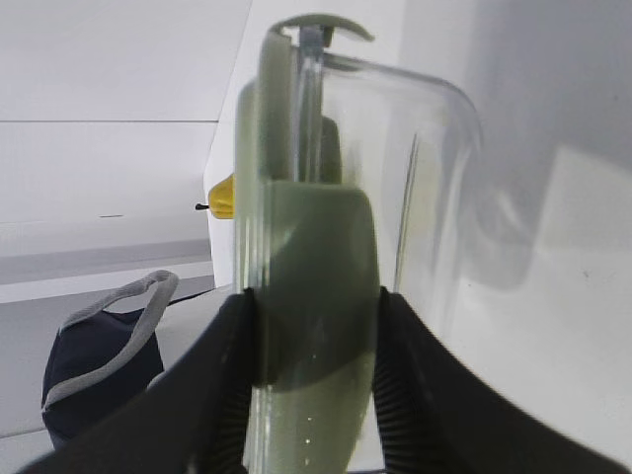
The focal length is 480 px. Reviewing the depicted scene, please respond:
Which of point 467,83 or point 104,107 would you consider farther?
point 104,107

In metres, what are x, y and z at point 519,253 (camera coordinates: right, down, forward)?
(0.080, 0.014, 0.194)

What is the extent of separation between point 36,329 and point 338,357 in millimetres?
1449

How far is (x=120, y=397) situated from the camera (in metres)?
0.389

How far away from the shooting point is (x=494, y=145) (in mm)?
203

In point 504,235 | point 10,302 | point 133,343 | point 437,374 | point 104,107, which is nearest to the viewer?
point 437,374

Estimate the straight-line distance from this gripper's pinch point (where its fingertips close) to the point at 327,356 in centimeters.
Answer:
1.8

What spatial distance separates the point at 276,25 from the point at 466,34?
28.4cm

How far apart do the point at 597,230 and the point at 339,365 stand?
108 millimetres

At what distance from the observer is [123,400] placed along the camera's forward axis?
38.8cm

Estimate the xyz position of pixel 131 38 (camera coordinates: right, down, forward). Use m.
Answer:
(-0.218, -0.211, 0.571)

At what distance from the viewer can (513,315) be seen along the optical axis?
7.86 inches

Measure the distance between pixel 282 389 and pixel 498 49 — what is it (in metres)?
0.161

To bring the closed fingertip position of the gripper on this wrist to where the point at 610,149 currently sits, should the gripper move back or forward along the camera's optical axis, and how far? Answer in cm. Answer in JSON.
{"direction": "forward", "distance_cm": 3.4}

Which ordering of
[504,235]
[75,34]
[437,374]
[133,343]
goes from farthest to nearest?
[75,34] → [133,343] → [504,235] → [437,374]

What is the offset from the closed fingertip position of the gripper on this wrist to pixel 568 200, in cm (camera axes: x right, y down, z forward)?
(8.9, -3.2, 5.0)

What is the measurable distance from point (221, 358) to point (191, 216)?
3.876 ft

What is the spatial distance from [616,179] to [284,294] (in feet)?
0.381

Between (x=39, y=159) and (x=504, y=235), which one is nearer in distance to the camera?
(x=504, y=235)

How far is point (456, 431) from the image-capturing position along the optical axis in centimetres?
6.4

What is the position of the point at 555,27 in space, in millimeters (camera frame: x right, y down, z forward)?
(83, -67, 171)

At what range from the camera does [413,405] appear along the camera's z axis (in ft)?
0.249

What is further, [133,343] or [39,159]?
[39,159]

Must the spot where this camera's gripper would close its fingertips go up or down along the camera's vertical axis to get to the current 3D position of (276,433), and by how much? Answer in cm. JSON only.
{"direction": "down", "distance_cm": 2.3}

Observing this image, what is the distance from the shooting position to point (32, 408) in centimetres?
115.5

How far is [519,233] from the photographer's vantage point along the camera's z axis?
19.3 centimetres

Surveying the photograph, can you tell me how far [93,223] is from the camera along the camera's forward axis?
1.137 metres
